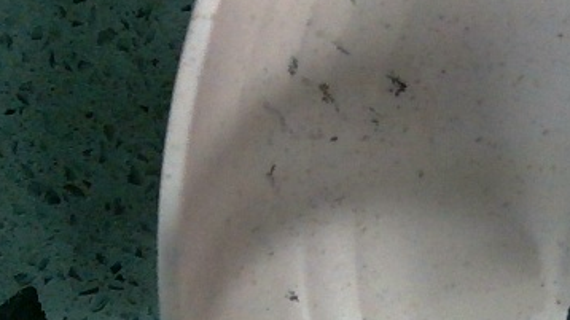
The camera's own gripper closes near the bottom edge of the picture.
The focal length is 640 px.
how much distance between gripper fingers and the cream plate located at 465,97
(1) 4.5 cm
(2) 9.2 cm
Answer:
(1)
